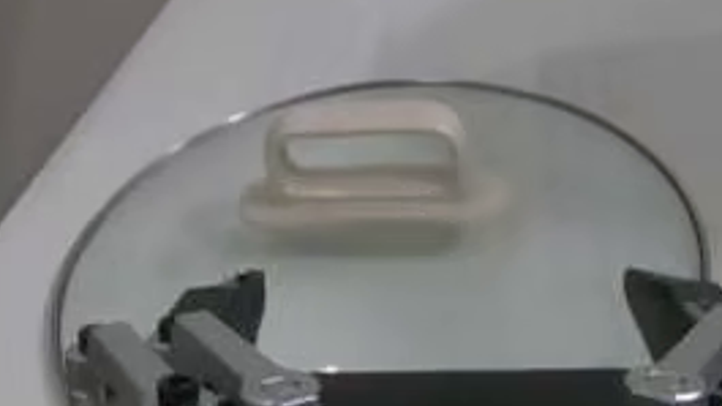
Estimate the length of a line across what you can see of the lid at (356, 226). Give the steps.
Physical size ≈ 28.8 cm
Opposite edges: (88, 226), (696, 226)
Size in the image = 696 - 88 = 608 px
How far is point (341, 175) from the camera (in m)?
0.393
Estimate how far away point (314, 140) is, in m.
0.411
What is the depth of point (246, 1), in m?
0.672
